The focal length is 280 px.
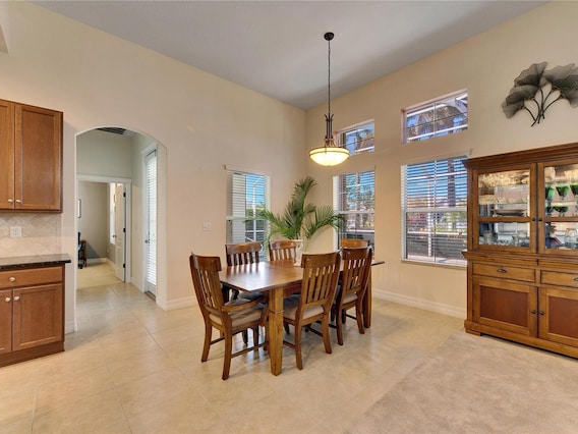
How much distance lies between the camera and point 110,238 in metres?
8.21

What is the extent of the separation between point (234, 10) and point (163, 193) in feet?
8.23

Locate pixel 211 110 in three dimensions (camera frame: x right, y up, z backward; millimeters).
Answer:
(-1237, 1703, -4541)

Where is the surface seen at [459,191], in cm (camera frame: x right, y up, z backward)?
(233, 35, -372)

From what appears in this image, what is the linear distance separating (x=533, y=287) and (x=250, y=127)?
14.9ft

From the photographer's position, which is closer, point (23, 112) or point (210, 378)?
point (210, 378)

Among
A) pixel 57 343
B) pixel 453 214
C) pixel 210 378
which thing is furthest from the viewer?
pixel 453 214

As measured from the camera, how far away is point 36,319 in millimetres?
2701

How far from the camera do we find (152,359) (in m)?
2.70

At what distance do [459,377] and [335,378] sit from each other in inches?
41.0

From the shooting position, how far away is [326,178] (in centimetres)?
548

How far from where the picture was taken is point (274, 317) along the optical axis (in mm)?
2367

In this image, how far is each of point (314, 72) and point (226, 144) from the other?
1825 mm

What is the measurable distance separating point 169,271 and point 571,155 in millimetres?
4862

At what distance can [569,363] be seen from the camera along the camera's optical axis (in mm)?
2434

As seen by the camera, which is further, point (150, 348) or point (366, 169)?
point (366, 169)

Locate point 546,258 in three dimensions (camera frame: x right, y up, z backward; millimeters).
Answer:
(2523, -402, -2623)

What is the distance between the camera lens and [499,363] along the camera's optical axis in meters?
2.48

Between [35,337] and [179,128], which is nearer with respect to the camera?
[35,337]

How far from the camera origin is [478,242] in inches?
122

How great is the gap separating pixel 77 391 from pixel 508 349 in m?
3.85

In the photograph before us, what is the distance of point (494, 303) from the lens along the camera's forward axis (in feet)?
9.67

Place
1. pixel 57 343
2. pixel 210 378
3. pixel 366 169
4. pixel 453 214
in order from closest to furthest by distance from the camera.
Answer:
1. pixel 210 378
2. pixel 57 343
3. pixel 453 214
4. pixel 366 169
